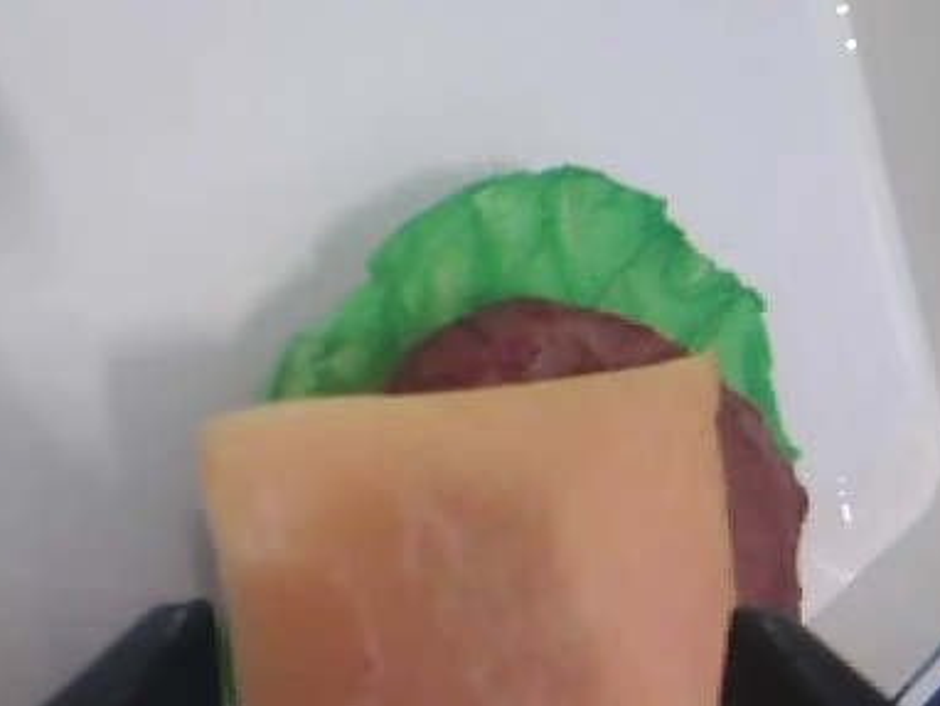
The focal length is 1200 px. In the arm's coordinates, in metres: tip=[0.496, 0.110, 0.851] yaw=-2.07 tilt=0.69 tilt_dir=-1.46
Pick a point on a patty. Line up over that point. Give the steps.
Patty: at (508, 343)
Going straight down, the gripper lands at: (375, 624)
Gap right in the picture ~ 0.028 m
Gap up in the picture ~ 0.032 m
Picture right, in the arm's axes = (cos(yaw), sin(yaw)) = (cos(-2.07), sin(-2.07)) = (-0.479, -0.878)
Picture up, in the arm's axes = (-sin(yaw), cos(yaw)) = (0.878, -0.479)
Move = gap right * picture right + gap up * picture up = 0.028 * (-0.479, -0.878) + 0.032 * (0.878, -0.479) = (0.015, -0.040) m
Goal = tip + move = (0.496, 0.110) + (0.015, -0.040) = (0.511, 0.070) m
Distance to move = sqrt(0.015**2 + (-0.040)**2) = 0.043 m
Lined up to begin with (within 0.02 m)? 0.043 >= 0.02, so no
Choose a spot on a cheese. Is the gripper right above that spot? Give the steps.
Cheese: at (476, 584)
Going straight down, the gripper lands at: (375, 624)
Gap right in the picture ~ 0.013 m
Gap up in the picture ~ 0.004 m
Picture right, in the arm's axes = (cos(yaw), sin(yaw)) = (cos(-2.07), sin(-2.07)) = (-0.479, -0.878)
Picture up, in the arm's axes = (-sin(yaw), cos(yaw)) = (0.878, -0.479)
Move = gap right * picture right + gap up * picture up = 0.013 * (-0.479, -0.878) + 0.004 * (0.878, -0.479) = (-0.003, -0.013) m
Goal = tip + move = (0.496, 0.110) + (-0.003, -0.013) = (0.493, 0.097) m
Distance to move = sqrt((-0.003)**2 + (-0.013)**2) = 0.013 m
Lined up (within 0.02 m)? 0.013 < 0.02, so yes
